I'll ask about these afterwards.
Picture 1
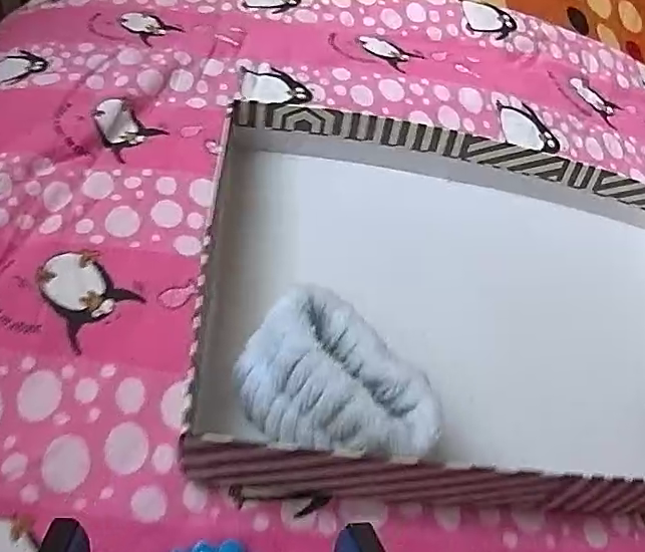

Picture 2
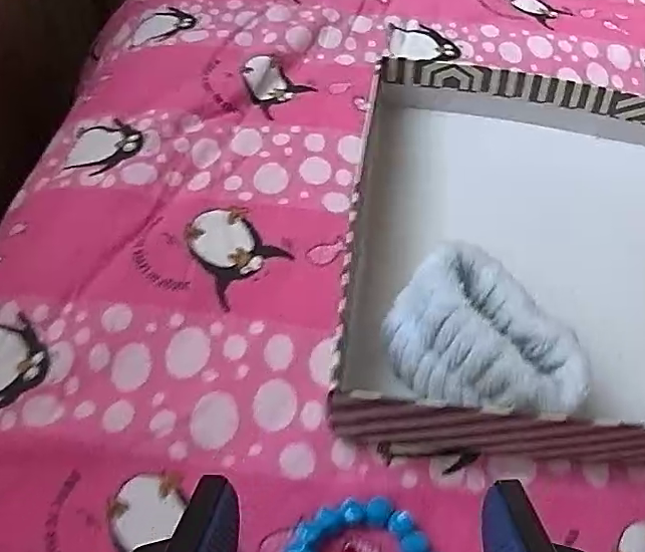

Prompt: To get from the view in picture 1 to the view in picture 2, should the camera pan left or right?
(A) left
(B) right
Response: A

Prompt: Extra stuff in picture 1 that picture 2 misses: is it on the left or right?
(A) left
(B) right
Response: B

